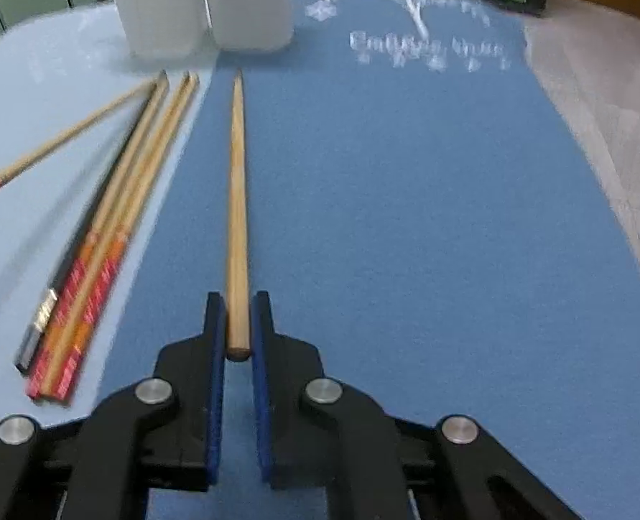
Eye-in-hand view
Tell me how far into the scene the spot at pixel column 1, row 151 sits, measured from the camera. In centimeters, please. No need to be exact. ~24 centimeters
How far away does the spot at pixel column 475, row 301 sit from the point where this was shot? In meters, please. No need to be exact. ~0.18 meters
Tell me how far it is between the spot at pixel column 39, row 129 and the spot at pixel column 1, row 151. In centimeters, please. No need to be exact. ~3 centimeters
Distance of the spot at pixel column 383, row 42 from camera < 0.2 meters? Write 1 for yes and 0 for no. 0
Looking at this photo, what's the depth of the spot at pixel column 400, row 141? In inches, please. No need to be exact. ~10 inches
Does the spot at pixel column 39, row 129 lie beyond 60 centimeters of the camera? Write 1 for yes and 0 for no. 0
